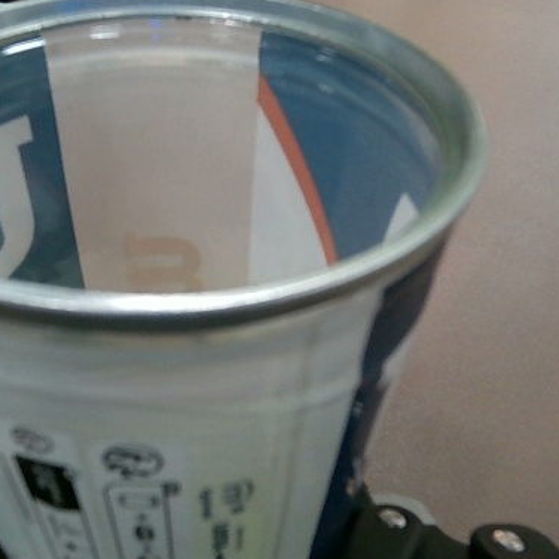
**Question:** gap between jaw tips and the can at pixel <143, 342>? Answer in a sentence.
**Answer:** Right now, the can at pixel <143, 342> is 4.4 in from the gripper tips.

